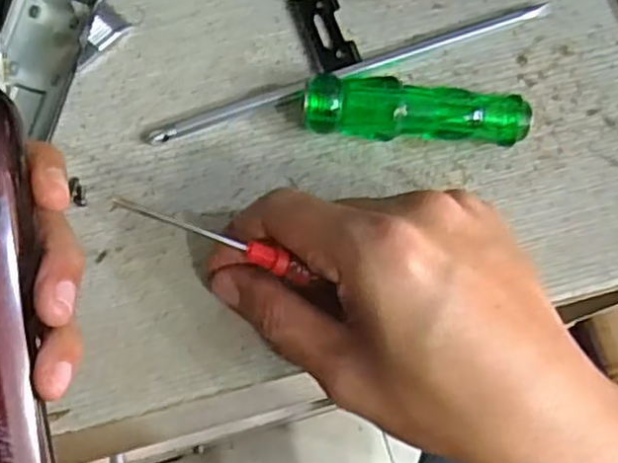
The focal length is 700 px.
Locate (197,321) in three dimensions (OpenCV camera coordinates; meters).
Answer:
(-0.045, 0.036, 0.283)

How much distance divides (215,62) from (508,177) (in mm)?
139

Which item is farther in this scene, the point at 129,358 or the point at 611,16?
the point at 611,16

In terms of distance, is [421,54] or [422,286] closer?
[422,286]

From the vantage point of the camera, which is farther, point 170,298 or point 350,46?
point 350,46

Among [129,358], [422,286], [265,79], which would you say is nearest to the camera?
[422,286]

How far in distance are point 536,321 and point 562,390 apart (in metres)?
0.023

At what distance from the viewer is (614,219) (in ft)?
1.007

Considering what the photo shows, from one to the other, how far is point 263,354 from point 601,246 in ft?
0.492

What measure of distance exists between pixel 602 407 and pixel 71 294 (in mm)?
180

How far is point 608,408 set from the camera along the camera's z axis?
0.793 ft

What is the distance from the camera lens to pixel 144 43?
12.48 inches

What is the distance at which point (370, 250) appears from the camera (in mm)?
220

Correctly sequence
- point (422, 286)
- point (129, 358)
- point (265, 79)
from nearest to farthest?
1. point (422, 286)
2. point (129, 358)
3. point (265, 79)

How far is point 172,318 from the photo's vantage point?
282mm

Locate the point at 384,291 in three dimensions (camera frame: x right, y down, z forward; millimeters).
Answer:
(23, 19, 220)

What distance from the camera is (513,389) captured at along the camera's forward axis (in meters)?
0.224

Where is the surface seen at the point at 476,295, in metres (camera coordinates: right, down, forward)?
(0.053, 0.020, 0.226)

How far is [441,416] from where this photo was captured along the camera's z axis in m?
0.228

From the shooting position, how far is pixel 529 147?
0.315m

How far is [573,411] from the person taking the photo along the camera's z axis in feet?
0.759

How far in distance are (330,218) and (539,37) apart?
0.534ft

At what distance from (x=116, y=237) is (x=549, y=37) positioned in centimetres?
21.6
